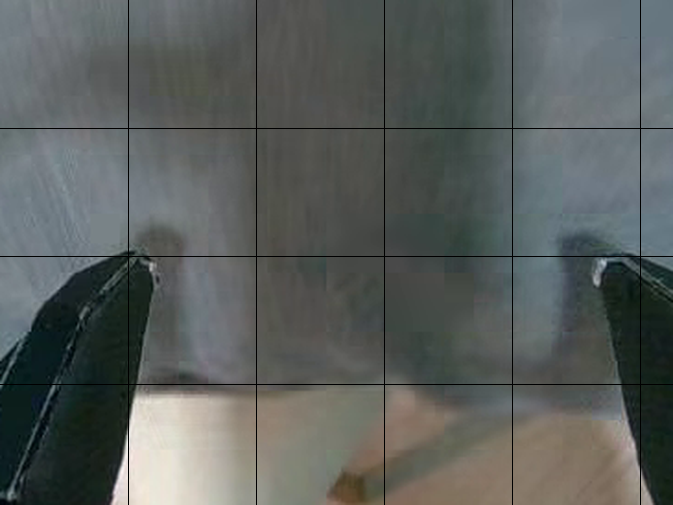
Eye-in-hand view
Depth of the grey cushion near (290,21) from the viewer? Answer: It's about 0.123 meters away.
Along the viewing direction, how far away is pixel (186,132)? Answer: 0.130 meters or so.
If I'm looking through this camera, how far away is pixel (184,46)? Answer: Roughly 0.126 meters from the viewpoint.
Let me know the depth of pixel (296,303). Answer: Roughly 0.138 meters from the viewpoint.
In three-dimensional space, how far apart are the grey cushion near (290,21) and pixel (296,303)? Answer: 0.050 meters
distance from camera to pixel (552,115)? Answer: The depth is 0.123 meters.
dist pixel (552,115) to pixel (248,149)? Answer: About 0.052 meters apart.
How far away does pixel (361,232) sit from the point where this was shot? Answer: Depth: 0.131 meters.
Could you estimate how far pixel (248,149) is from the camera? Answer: Close to 0.129 meters.
